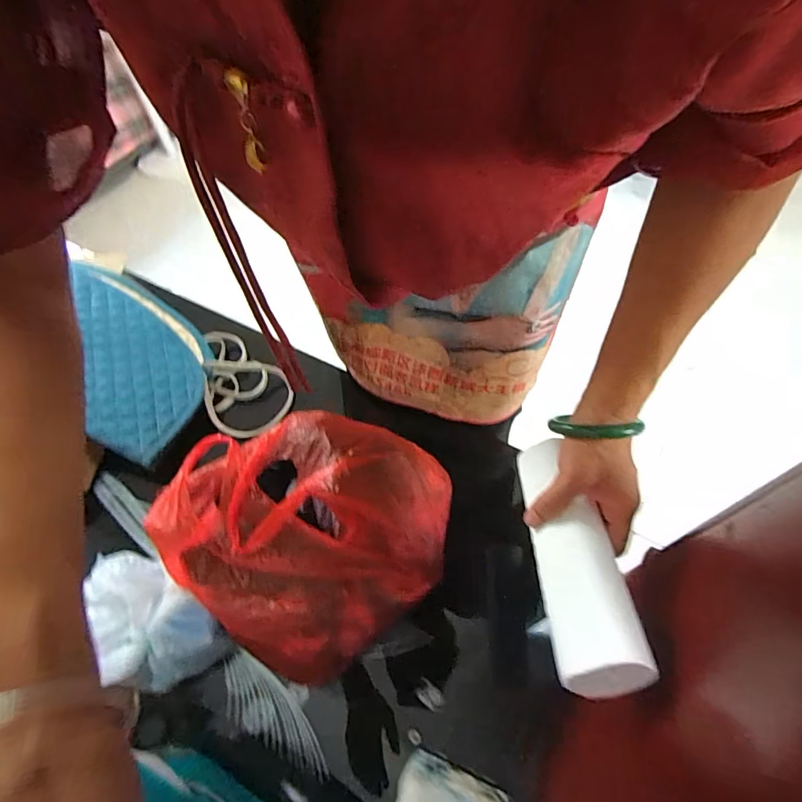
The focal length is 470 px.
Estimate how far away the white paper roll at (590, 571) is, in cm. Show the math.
Opposite edges: (525, 450), (617, 698)
True size ≈ 21.4 cm
Size in pixels = √((617 − 525)² + (698 − 450)²) = 265 px
Depth = focal length × true size / size in pixels = 470 × 21.4 / 265 = 38.0 cm
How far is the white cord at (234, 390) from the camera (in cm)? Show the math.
Opposite edges: (236, 335), (236, 439)
True size ≈ 16.8 cm
Size in pixels = 439 − 335 = 104 px
Depth = focal length × true size / size in pixels = 470 × 16.8 / 104 = 75.9 cm
